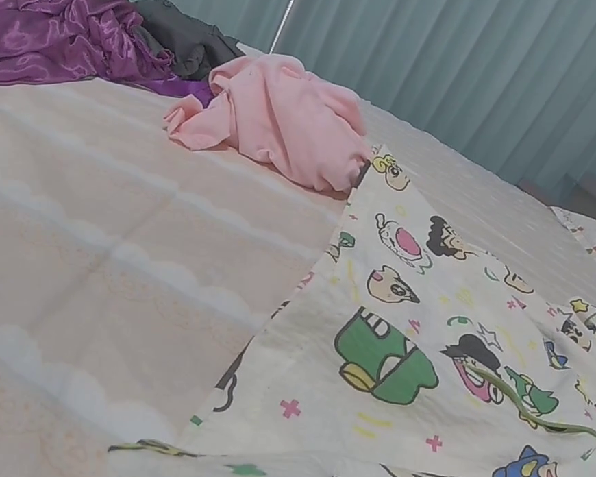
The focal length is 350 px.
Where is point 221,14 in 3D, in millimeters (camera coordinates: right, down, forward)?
(-334, -972, 1428)

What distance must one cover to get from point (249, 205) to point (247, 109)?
0.116 metres

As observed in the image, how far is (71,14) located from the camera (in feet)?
1.165

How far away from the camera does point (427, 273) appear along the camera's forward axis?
243 mm

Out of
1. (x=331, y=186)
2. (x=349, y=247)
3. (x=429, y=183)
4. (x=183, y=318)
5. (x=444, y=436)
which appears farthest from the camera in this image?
(x=429, y=183)

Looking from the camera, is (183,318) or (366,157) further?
(366,157)

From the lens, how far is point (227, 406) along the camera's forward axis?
0.110 meters

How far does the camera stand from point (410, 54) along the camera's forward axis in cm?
137.8

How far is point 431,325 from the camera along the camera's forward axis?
19.3 centimetres

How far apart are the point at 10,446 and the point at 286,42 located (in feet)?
5.336

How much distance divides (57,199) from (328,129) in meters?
0.225

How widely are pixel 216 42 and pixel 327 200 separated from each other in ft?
1.068

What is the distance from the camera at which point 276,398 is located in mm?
115

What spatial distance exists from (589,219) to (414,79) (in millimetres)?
891

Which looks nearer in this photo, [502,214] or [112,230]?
[112,230]

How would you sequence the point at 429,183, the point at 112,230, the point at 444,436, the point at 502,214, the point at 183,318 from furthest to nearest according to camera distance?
1. the point at 502,214
2. the point at 429,183
3. the point at 112,230
4. the point at 183,318
5. the point at 444,436

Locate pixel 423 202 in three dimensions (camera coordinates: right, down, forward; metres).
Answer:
(0.119, -0.037, 0.329)

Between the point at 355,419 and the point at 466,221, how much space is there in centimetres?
43.1

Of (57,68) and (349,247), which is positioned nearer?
(349,247)

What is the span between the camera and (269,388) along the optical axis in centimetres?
11.8

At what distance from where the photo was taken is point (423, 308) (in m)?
0.205

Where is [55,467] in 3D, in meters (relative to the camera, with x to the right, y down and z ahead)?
(-0.075, 0.065, 0.081)

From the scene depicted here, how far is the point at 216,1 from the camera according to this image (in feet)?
4.608
